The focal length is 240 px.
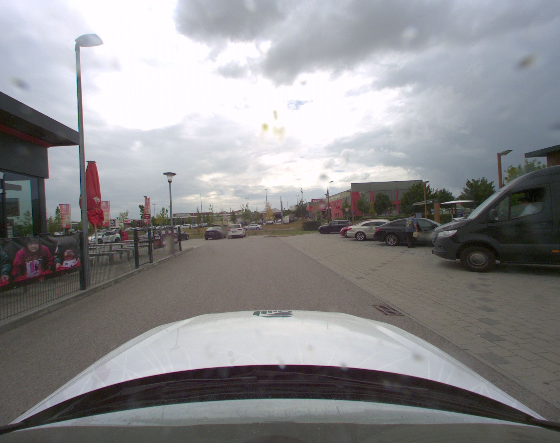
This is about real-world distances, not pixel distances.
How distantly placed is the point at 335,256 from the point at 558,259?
5.99 meters

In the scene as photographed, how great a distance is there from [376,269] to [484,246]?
2.81 meters

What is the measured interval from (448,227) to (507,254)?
133cm

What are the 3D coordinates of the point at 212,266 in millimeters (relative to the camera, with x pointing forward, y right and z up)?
(8224, -2363, -1554)

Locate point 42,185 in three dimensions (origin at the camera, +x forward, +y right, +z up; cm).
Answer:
(1159, -1211, 181)

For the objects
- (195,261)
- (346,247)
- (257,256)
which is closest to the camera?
(195,261)

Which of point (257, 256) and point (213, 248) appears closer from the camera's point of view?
point (257, 256)

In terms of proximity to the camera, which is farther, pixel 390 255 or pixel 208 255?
pixel 208 255

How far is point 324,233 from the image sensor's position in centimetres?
2634

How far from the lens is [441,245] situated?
707cm

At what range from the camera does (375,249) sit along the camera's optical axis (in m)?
11.7

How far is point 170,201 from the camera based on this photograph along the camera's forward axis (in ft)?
39.8

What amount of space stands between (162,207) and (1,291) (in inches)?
1348

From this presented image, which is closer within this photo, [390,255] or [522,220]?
[522,220]

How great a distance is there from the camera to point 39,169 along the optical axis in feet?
37.4

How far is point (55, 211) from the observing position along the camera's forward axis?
6416 cm

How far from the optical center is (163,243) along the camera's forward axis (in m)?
9.91

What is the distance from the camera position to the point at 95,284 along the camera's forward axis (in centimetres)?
559

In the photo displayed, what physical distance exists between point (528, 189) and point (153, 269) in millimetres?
11690

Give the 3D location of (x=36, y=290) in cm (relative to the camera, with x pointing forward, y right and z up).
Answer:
(518, -554, -155)

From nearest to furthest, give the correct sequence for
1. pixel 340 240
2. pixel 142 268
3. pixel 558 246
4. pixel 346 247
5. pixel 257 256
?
1. pixel 558 246
2. pixel 142 268
3. pixel 257 256
4. pixel 346 247
5. pixel 340 240

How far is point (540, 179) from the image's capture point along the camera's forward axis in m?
5.92

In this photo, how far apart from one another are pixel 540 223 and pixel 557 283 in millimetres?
1347
